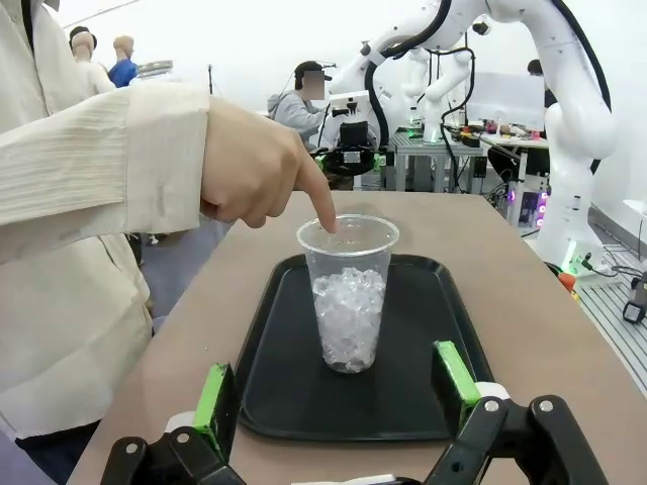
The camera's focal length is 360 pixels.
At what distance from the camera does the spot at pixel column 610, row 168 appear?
The camera is 105.4 inches from the spot at pixel column 610, row 168.

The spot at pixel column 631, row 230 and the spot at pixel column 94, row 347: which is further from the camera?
The spot at pixel column 631, row 230 is further away.

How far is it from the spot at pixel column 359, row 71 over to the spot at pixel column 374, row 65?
Straight line: 1.4 inches.

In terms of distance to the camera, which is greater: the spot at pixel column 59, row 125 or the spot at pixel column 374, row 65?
I think the spot at pixel column 374, row 65.

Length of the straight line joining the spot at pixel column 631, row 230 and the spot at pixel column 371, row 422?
Estimated: 131.2 inches.

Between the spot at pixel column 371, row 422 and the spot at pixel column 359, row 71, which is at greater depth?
The spot at pixel column 359, row 71 sits farther back.

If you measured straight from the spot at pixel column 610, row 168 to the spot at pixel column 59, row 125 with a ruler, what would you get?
I get 151.3 inches.

